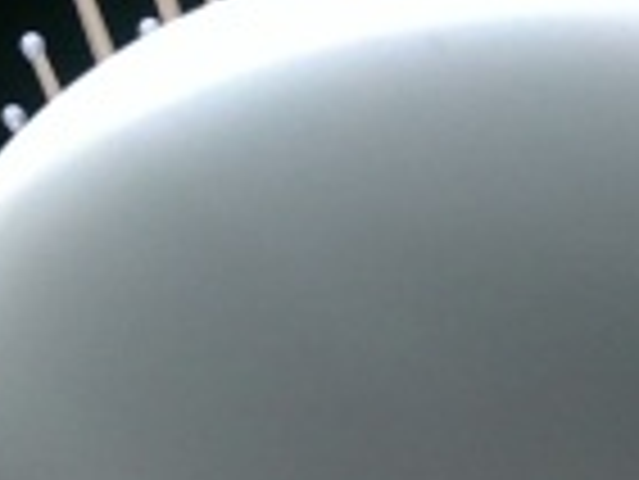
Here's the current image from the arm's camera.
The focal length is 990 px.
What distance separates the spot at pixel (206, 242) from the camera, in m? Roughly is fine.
0.06 m
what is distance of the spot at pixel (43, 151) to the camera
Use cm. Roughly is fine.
6 cm
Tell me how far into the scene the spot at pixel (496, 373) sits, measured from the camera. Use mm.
67 mm
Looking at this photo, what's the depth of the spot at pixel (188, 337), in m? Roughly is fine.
0.06 m
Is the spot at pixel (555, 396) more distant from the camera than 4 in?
no
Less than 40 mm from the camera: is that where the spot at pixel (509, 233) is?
no
